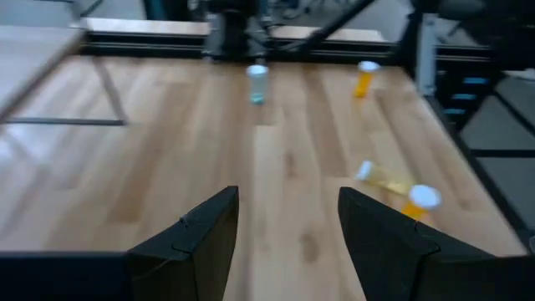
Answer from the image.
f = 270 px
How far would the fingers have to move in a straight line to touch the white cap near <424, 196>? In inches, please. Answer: Estimated at 9.1 in.
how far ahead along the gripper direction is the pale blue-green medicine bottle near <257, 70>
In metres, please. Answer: The pale blue-green medicine bottle near <257, 70>: 0.357 m.
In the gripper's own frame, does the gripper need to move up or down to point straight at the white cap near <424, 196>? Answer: Shift down.
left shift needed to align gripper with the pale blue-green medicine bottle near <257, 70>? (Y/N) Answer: Y
